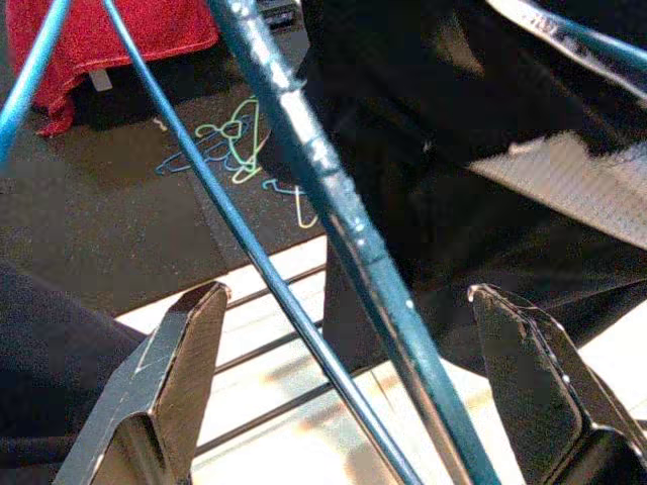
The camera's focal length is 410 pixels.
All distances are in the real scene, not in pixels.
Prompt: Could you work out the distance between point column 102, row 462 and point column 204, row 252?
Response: 99.1 cm

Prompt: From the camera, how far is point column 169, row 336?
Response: 8.1 cm

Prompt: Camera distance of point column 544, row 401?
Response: 7.5 cm

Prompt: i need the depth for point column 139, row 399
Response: 6.8 cm

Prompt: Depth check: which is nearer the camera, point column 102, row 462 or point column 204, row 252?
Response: point column 102, row 462

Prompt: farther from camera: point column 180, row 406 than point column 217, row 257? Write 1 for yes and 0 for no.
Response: 0

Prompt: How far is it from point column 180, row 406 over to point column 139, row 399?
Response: 1.0 cm

